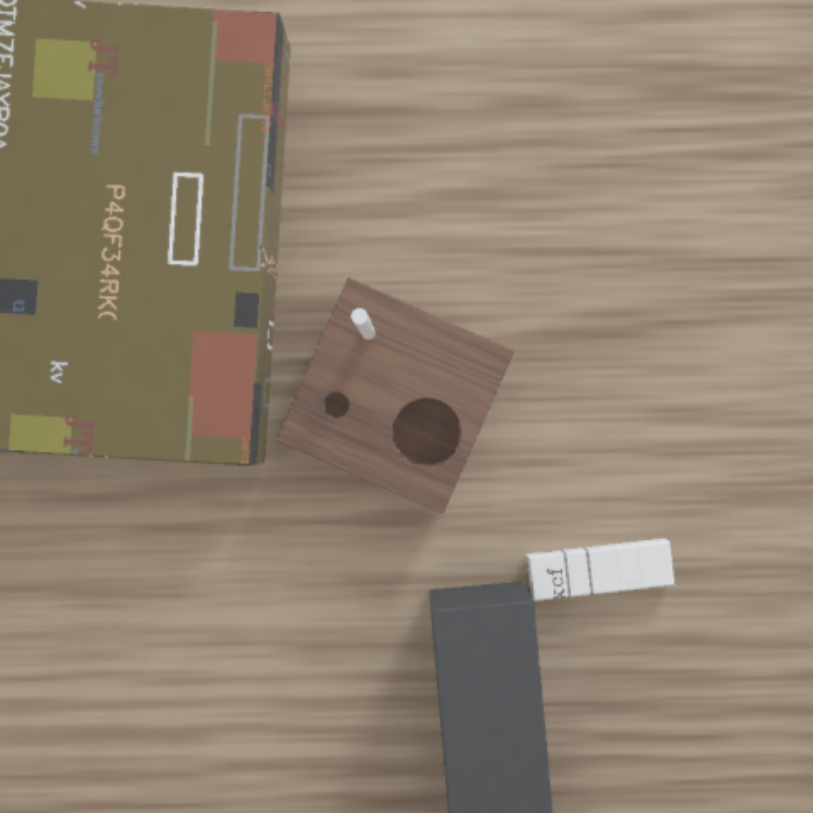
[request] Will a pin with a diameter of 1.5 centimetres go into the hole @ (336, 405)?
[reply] no
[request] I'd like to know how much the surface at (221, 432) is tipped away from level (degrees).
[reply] ~0°
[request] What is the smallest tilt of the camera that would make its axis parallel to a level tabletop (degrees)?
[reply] ~89°
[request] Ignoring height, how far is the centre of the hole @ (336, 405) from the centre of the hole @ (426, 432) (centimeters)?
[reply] ~3.7 centimetres
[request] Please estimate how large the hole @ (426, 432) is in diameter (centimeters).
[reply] ~2.7 centimetres
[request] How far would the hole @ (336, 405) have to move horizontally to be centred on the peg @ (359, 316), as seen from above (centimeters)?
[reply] ~3.1 centimetres
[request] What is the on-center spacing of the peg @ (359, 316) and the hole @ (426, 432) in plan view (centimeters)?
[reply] ~4.5 centimetres
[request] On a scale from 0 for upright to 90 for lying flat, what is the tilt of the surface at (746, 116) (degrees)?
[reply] ~90°
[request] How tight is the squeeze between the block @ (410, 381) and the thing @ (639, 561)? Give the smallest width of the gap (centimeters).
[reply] ~4.1 centimetres
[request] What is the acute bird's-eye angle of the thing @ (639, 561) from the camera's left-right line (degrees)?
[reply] ~6°
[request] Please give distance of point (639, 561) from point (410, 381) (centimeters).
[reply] ~12.1 centimetres
